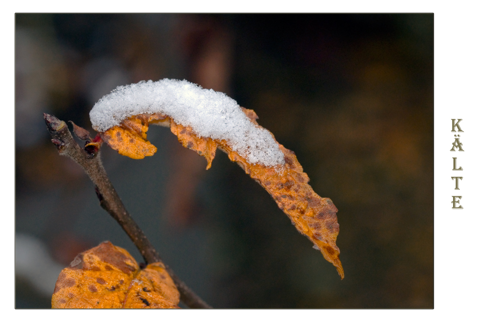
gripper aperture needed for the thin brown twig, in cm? ~0.4 cm
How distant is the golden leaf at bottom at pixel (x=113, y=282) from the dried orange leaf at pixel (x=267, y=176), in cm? ~4.0 cm
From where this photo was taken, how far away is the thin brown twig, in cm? ~8.6 cm
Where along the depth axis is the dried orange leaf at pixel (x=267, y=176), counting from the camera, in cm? ~7.7 cm
